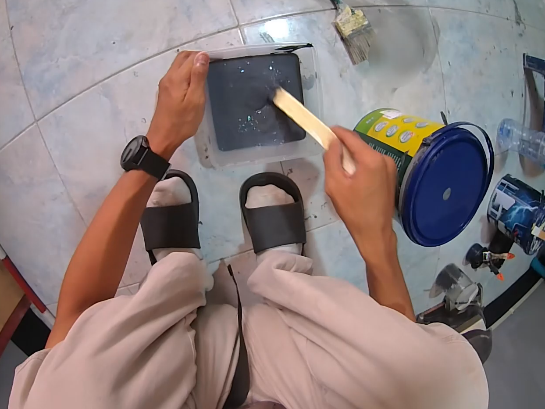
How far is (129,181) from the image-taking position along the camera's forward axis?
292mm

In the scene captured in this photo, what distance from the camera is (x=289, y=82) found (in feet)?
1.27

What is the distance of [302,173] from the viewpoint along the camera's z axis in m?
0.49

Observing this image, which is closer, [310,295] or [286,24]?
[310,295]

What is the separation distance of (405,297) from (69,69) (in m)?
0.61

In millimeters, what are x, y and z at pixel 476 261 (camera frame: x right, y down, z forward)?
(672, 181, 688)

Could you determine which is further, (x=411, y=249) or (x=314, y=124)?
(x=411, y=249)

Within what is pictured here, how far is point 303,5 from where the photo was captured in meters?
0.35

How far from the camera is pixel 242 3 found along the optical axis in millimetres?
337

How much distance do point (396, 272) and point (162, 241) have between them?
361 mm

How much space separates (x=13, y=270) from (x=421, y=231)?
2.829ft

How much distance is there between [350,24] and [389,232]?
0.34 metres

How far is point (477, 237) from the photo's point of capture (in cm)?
69.0

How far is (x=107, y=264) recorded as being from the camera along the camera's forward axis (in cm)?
27.3

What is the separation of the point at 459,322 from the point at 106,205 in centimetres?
100.6

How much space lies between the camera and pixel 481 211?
0.65m

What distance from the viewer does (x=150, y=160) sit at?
299 millimetres

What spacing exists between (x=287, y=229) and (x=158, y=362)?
0.33 meters

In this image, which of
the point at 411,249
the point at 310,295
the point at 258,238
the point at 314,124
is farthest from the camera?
the point at 411,249

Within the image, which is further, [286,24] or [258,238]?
[258,238]

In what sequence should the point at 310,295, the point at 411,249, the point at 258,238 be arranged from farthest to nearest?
the point at 411,249
the point at 258,238
the point at 310,295

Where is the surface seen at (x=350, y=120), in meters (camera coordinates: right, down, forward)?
(0.141, -0.149, 0.455)

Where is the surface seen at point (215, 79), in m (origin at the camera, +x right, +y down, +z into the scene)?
(-0.082, -0.185, 0.364)
